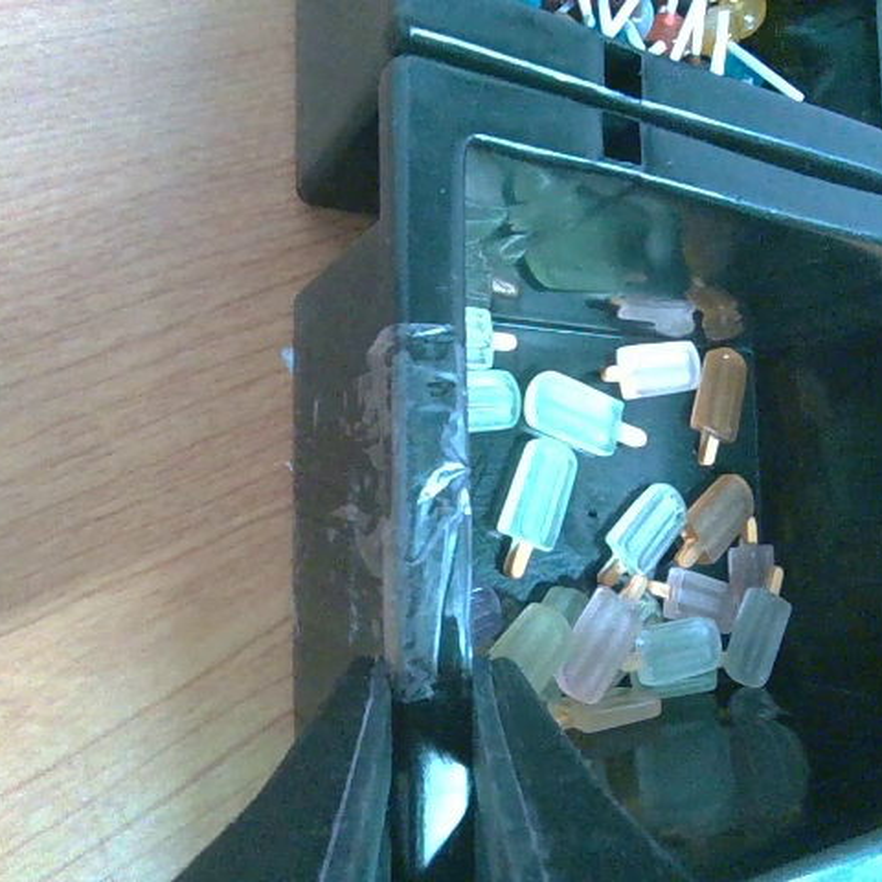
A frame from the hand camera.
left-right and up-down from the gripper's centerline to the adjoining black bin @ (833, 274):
right 85 millimeters and up 40 millimeters
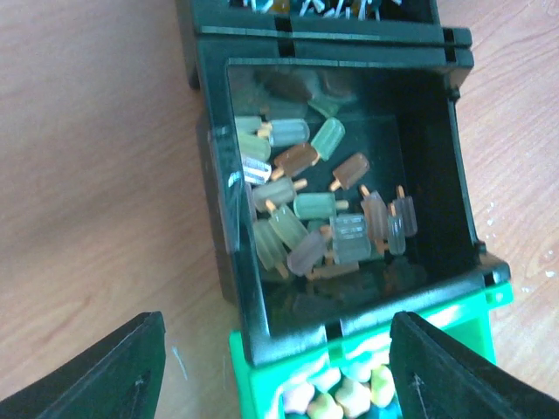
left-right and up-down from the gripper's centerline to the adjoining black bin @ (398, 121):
right 87 millimeters and up 27 millimeters
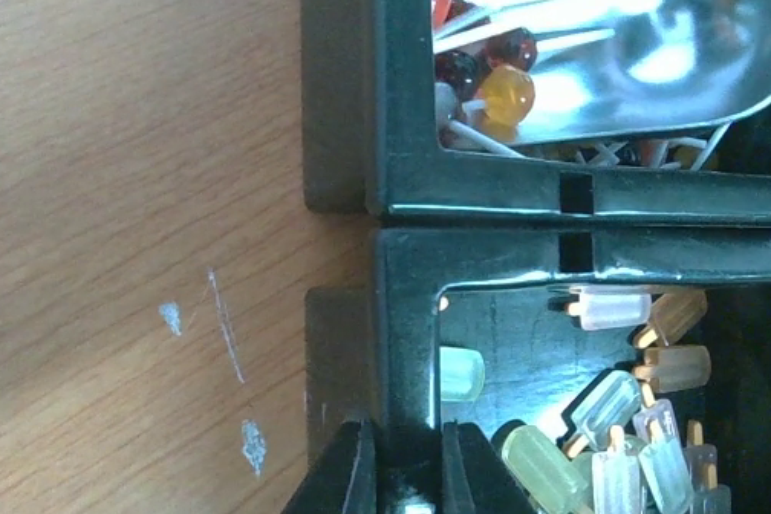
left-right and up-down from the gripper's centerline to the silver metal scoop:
right 67 millimeters and up 63 millimeters
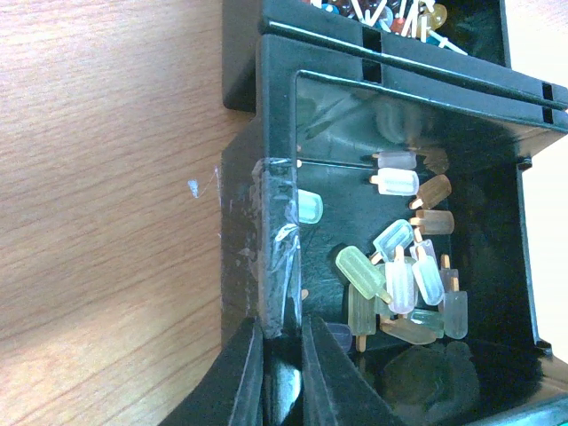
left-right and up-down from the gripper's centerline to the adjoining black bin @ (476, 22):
right 119 millimeters and up 90 millimeters
